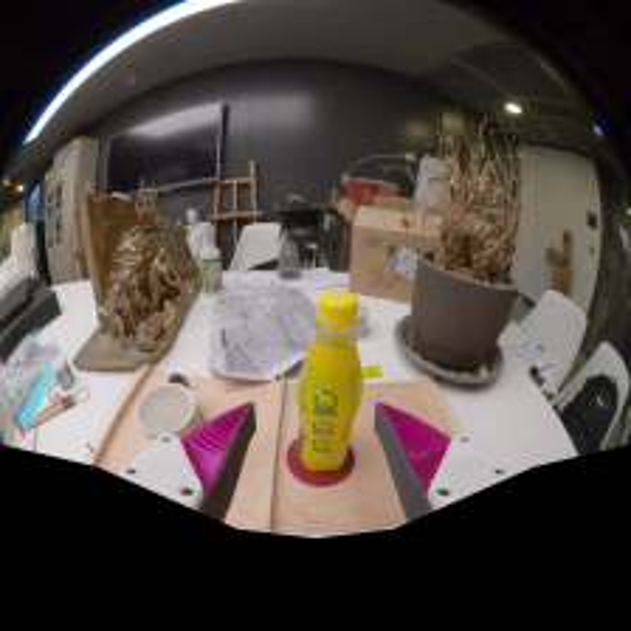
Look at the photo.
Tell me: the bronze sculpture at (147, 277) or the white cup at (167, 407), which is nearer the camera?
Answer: the white cup
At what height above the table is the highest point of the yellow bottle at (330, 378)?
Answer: approximately 227 millimeters
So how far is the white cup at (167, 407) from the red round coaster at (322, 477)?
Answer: approximately 225 millimeters
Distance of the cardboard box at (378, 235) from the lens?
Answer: approximately 678 millimeters
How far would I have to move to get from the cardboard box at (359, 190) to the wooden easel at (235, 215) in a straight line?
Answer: approximately 1159 millimeters
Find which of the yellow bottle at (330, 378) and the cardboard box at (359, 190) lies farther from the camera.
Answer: the cardboard box
